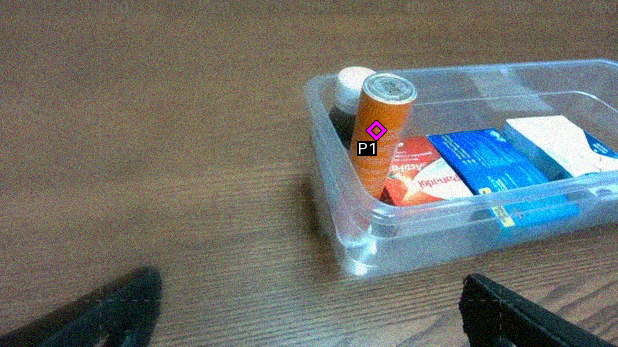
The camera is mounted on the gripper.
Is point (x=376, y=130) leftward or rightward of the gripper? right
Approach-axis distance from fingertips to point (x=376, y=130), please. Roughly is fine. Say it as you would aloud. eighty-nine millimetres
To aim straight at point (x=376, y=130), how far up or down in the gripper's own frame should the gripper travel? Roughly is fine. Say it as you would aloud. up: twenty millimetres
